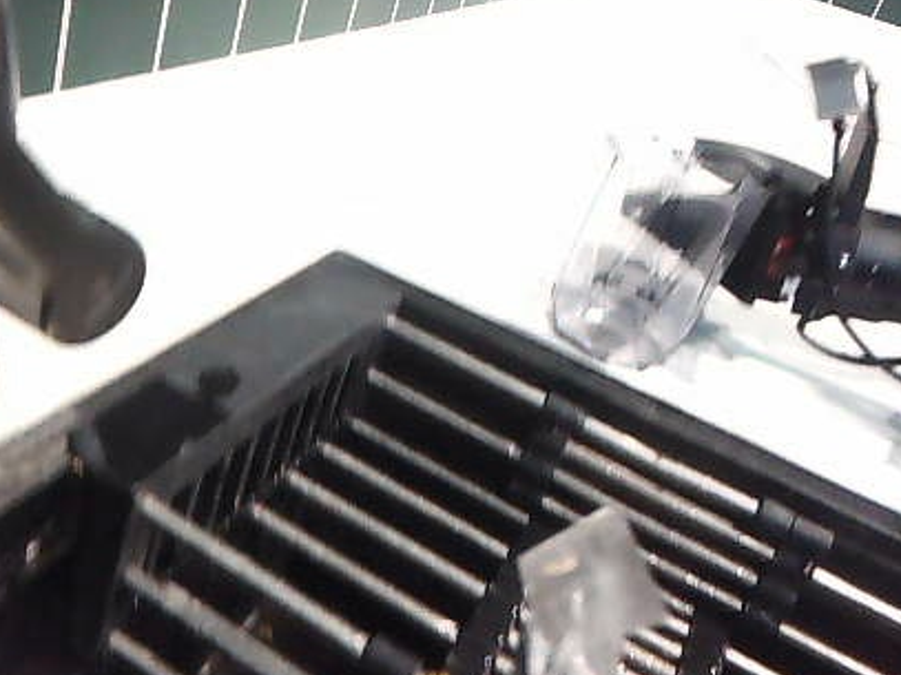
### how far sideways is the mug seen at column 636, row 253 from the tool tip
160 millimeters right

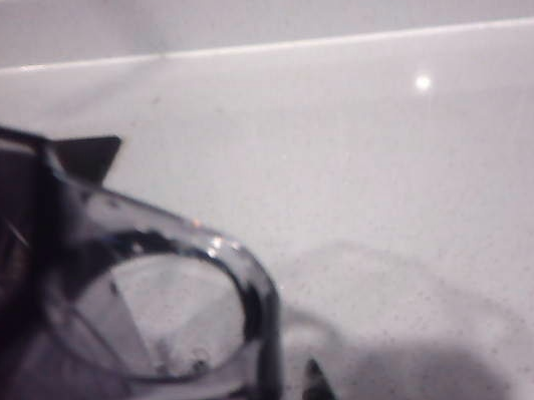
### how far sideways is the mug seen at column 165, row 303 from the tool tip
44 millimeters left

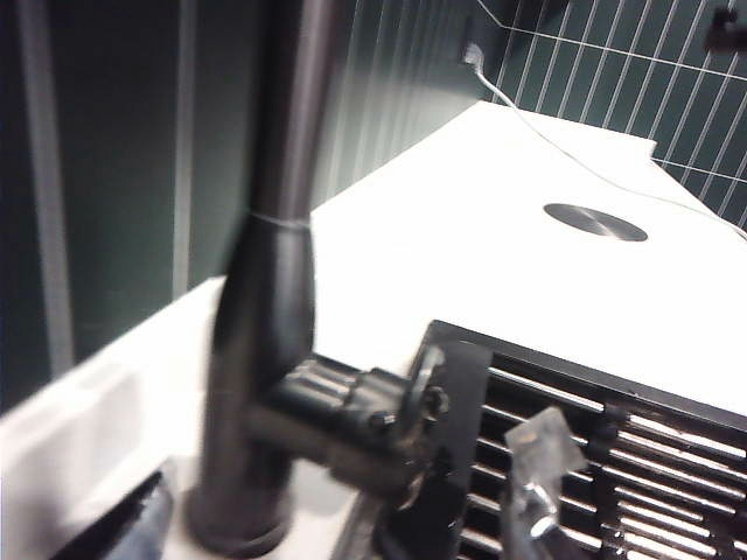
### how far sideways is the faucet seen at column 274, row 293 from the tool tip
27 millimeters left

